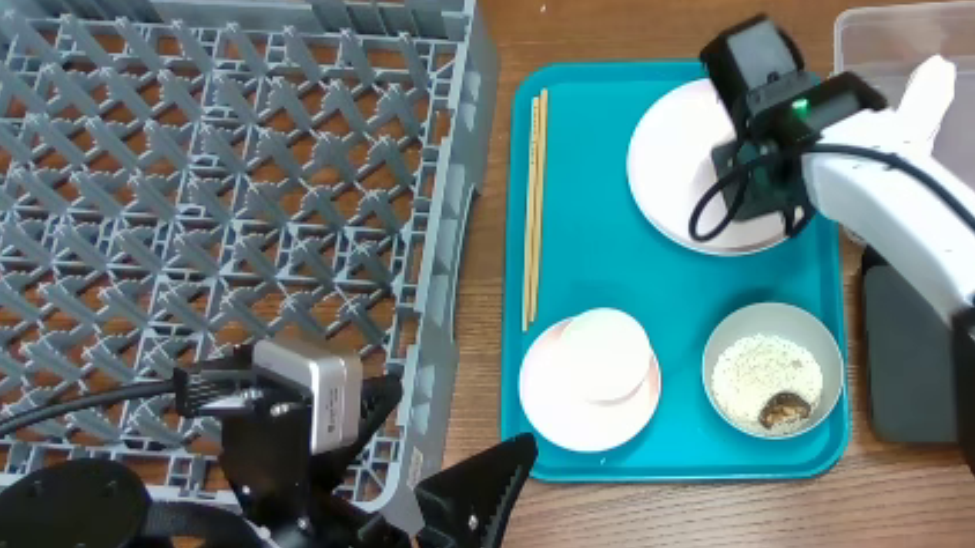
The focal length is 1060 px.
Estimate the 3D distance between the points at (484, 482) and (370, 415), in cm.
11.4
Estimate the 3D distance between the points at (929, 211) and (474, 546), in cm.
29.9
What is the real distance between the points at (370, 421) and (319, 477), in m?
0.084
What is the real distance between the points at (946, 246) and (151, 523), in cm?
39.6
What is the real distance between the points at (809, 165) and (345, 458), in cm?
32.7
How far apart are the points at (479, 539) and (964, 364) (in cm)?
25.2
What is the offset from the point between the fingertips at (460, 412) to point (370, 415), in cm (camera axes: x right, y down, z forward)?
-5.0, 0.3, 1.8
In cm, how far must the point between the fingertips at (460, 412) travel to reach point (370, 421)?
5.3
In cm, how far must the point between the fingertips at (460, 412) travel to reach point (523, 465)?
5.5
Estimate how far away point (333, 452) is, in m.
0.546
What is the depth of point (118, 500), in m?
0.366
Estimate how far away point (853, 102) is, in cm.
65.9
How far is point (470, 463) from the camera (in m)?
0.468
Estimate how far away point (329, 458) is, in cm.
47.2
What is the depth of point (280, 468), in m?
0.465
